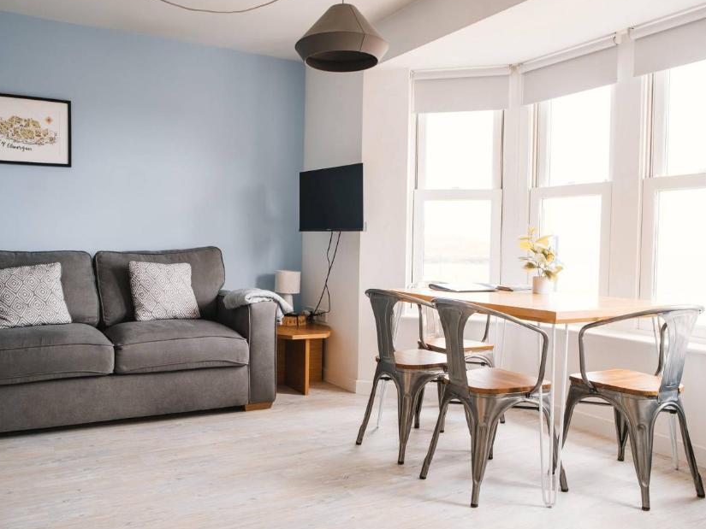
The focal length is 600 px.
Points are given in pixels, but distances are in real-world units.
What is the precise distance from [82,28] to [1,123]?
884 mm

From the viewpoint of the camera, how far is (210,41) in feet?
14.9

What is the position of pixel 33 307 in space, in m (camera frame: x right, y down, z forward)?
(-1.91, 0.26, 3.55)

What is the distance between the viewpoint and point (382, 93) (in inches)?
170

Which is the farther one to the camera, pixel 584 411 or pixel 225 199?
pixel 225 199

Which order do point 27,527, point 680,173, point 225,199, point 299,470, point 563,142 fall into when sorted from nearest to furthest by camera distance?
1. point 27,527
2. point 299,470
3. point 680,173
4. point 563,142
5. point 225,199

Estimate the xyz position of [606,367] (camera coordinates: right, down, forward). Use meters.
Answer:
(1.43, 0.58, 3.49)

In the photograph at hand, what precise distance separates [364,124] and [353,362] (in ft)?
5.67

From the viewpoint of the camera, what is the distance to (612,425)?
343cm

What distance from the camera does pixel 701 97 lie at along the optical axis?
3.29m

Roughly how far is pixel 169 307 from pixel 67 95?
166 centimetres

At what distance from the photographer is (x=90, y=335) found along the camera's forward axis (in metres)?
3.38

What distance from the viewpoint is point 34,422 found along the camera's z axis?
3.16 meters

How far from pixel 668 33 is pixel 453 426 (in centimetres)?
247

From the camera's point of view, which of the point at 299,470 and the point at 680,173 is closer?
the point at 299,470

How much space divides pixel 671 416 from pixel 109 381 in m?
2.85

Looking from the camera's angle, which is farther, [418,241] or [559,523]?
[418,241]

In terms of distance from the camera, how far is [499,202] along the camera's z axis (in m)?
4.27

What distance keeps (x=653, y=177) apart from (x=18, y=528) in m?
3.50

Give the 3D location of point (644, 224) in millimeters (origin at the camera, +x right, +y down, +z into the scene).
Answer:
(1654, -228, 3507)

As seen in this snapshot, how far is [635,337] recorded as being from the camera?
3.40 meters

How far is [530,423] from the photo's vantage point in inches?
145

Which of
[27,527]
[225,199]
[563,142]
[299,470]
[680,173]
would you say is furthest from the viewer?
[225,199]
